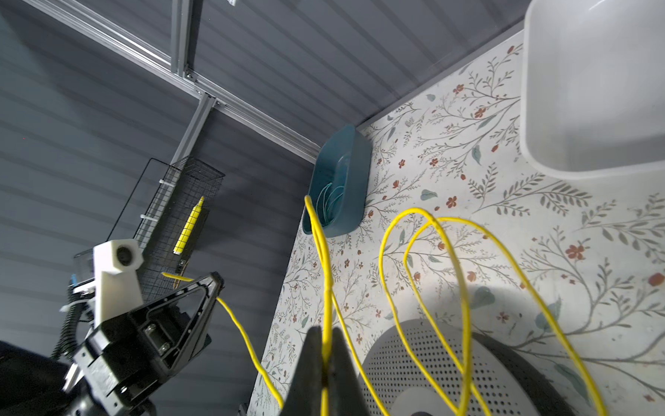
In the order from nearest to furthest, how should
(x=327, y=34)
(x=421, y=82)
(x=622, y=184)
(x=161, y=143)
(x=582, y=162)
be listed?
(x=622, y=184) → (x=582, y=162) → (x=327, y=34) → (x=421, y=82) → (x=161, y=143)

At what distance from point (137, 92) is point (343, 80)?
535mm

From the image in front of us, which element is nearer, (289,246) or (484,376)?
(484,376)

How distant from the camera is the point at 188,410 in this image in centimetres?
62.9

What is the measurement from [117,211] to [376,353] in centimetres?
65.0

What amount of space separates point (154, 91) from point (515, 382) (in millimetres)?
871

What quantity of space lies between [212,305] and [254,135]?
0.647 metres

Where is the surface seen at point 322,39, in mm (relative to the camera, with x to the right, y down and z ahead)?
(-22, -323, 501)

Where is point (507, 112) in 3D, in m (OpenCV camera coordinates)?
(0.232, -0.119, 0.336)

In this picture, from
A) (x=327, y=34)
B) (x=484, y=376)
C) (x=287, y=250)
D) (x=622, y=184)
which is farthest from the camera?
(x=287, y=250)

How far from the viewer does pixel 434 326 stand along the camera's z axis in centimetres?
24.4

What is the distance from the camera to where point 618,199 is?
0.224 meters

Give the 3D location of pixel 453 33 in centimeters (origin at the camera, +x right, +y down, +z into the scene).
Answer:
(21.0, -28.5, 43.2)

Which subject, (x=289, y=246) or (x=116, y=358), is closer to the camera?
(x=116, y=358)

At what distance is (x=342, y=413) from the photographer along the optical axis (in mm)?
60

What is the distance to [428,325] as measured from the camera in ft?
0.839

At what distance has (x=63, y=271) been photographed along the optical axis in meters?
0.527

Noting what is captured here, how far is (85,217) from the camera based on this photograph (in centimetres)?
55.4

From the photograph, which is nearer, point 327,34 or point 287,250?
point 327,34

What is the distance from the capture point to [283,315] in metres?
0.661

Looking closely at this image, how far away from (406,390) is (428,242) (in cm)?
18.0

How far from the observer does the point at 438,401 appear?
22.7cm

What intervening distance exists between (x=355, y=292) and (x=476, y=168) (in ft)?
0.905
